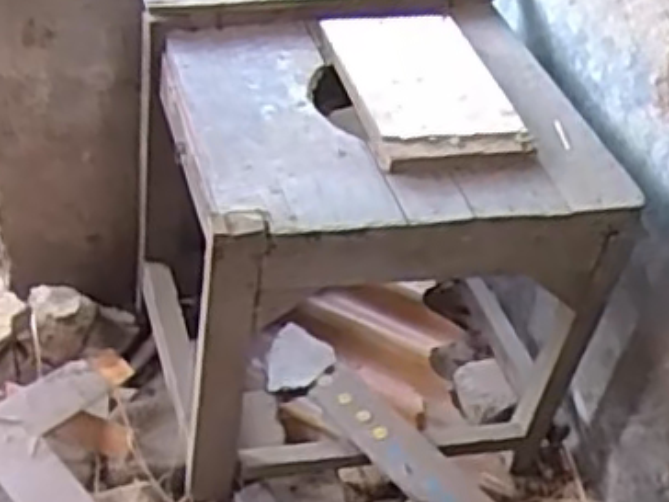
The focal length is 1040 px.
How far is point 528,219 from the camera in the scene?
96.6cm

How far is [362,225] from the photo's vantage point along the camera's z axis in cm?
92.2

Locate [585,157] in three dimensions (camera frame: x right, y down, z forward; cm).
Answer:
(24.9, -9.4, 103.8)

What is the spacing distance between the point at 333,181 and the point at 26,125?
46.9 centimetres

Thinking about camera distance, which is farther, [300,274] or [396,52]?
[396,52]

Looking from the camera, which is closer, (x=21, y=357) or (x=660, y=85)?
(x=660, y=85)

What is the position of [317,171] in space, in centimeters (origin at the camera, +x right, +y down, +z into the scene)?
(-1.6, -7.4, 96.7)

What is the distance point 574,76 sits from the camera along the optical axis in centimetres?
117.9

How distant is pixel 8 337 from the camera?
4.138 feet

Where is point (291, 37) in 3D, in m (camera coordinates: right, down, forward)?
(-0.047, -0.232, 1.126)

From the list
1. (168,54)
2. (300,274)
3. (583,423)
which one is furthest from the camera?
(583,423)

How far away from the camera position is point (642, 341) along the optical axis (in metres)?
1.13

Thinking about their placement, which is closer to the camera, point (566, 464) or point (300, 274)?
point (300, 274)

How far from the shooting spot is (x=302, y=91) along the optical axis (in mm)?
1069

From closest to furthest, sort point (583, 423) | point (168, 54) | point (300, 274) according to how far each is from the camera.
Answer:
point (300, 274) < point (168, 54) < point (583, 423)

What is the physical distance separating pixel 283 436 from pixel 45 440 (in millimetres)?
275

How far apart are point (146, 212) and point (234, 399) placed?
1.037 feet

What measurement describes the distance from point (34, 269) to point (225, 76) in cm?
45.5

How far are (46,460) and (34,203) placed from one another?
34.1 cm

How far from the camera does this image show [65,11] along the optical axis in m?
1.13

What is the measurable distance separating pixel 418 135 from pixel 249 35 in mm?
243

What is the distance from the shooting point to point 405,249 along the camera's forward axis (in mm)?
955

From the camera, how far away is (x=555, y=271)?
101.5 cm
